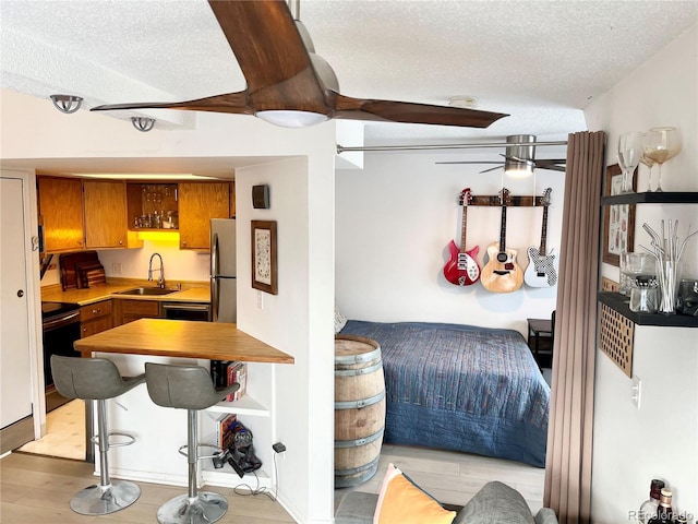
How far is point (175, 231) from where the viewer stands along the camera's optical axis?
17.9 feet

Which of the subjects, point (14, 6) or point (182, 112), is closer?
point (14, 6)

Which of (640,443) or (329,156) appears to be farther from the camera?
(329,156)

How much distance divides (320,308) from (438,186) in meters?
2.89

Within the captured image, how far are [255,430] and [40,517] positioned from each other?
1.28m

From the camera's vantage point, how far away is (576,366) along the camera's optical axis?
2277mm

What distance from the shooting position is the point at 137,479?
348 centimetres

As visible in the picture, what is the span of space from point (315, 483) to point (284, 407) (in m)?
0.46

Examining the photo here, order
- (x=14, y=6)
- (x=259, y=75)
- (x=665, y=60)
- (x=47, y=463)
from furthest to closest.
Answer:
(x=47, y=463)
(x=665, y=60)
(x=14, y=6)
(x=259, y=75)

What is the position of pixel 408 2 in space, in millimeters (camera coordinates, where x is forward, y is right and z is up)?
(1374, 154, 670)

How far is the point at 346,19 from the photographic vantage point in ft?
4.92

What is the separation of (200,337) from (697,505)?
282 cm

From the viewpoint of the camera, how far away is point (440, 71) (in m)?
2.05

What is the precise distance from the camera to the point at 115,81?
6.84 ft

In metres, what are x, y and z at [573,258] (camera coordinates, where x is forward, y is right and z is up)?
(2.28, 0.96, 0.02)

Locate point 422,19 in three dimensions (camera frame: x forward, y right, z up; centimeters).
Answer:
(149, 21, 68)

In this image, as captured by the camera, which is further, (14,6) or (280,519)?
(280,519)

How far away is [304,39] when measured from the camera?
3.44 feet

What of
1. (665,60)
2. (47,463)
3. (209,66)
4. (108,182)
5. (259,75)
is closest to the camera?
(259,75)

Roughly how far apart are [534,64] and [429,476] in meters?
2.73

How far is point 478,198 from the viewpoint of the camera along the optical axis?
5227 millimetres

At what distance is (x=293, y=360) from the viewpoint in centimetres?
300

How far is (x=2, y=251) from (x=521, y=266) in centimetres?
442
